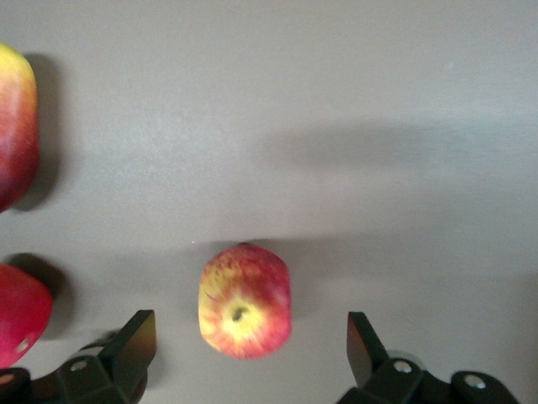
For a straight-on approach to the apple, shift the end effector 0.6 cm to the left and 0.0 cm up.
The distance between the lens and the apple is 20.1 cm.
